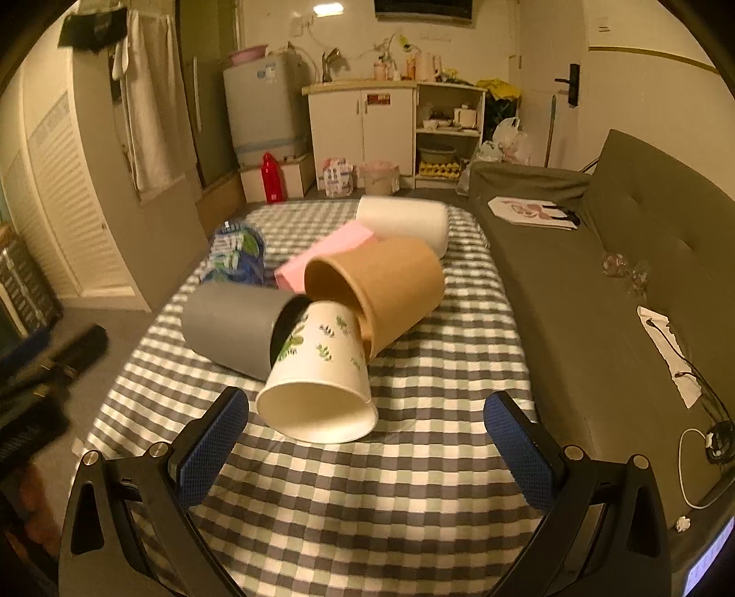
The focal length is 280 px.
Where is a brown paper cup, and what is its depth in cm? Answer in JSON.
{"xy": [391, 283], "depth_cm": 19.0}
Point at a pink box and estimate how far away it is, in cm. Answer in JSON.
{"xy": [353, 235], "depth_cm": 26.8}
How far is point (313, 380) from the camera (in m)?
0.14
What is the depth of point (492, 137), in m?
1.61
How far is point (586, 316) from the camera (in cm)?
52.4
